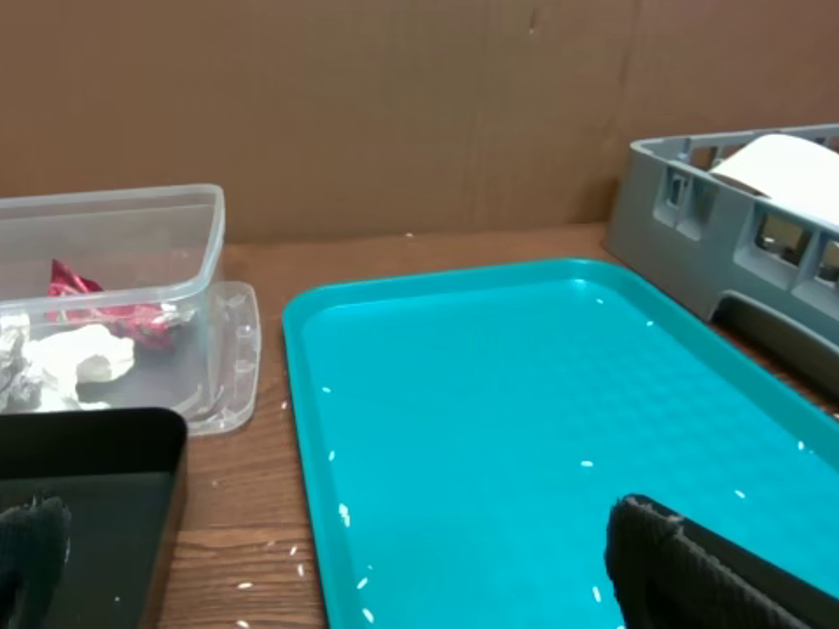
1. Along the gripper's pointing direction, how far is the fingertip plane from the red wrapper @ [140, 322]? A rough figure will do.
21 centimeters
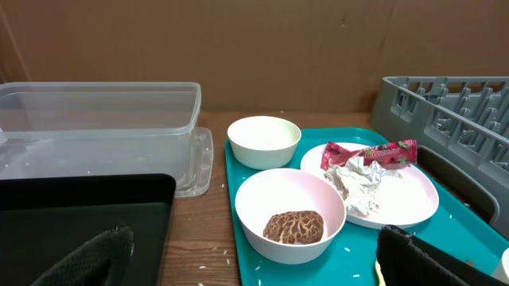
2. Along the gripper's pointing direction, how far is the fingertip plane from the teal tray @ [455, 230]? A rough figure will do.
16 centimeters
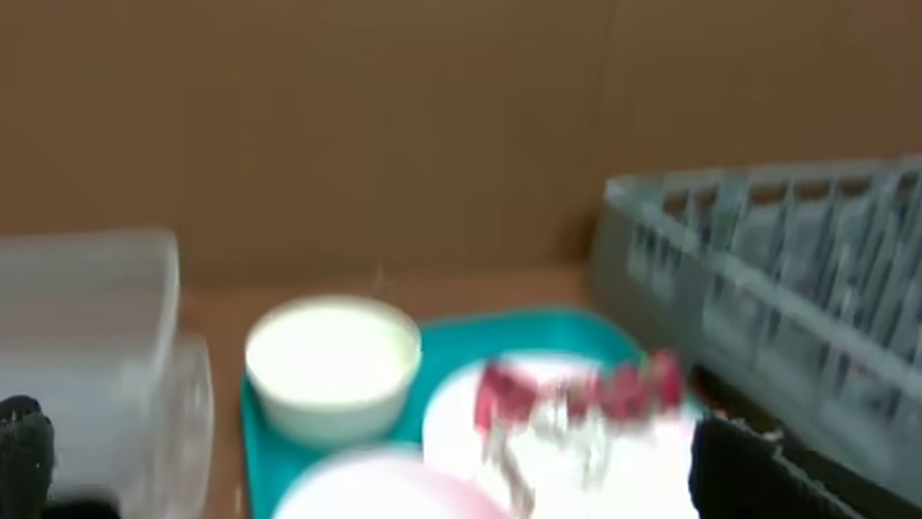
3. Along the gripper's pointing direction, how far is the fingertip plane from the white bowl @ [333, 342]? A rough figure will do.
32 centimeters
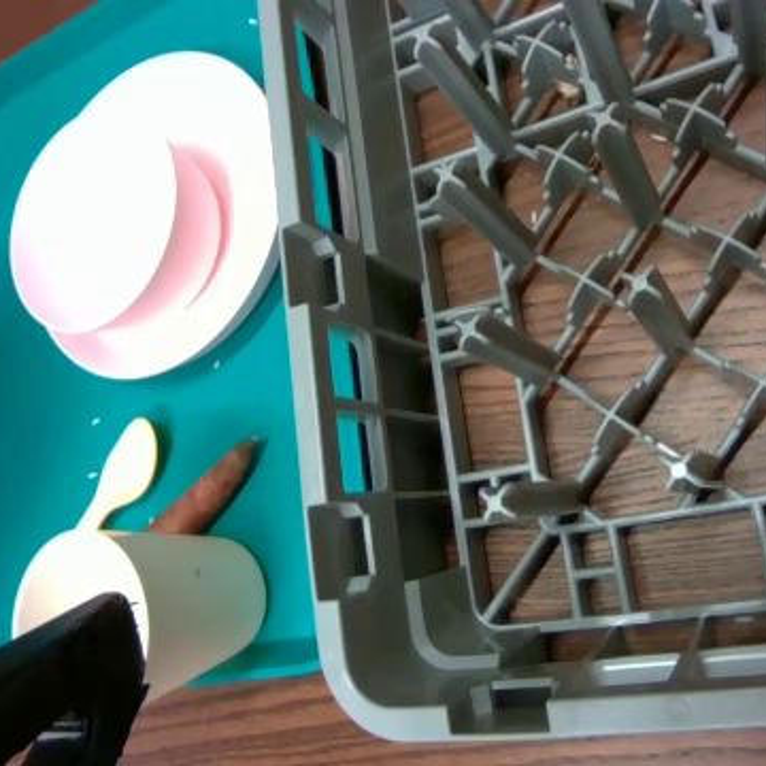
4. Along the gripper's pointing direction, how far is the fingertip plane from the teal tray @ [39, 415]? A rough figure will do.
30 centimeters
